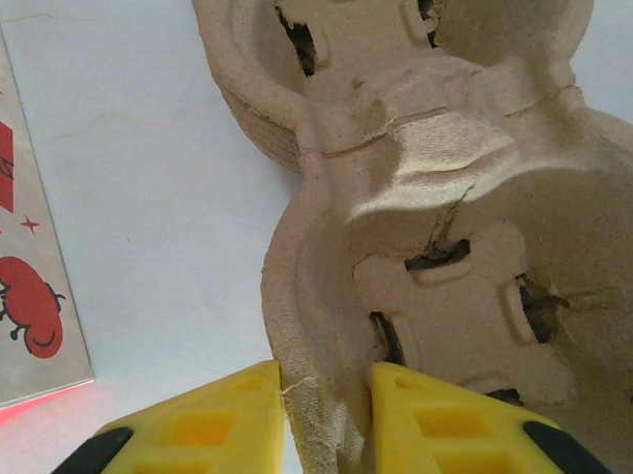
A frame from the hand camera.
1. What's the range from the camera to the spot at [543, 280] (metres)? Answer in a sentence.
The spot at [543, 280] appears at a camera distance of 0.119 m.
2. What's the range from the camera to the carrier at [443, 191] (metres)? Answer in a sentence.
The carrier at [443, 191] appears at a camera distance of 0.101 m.
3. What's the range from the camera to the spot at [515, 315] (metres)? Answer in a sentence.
The spot at [515, 315] appears at a camera distance of 0.119 m.
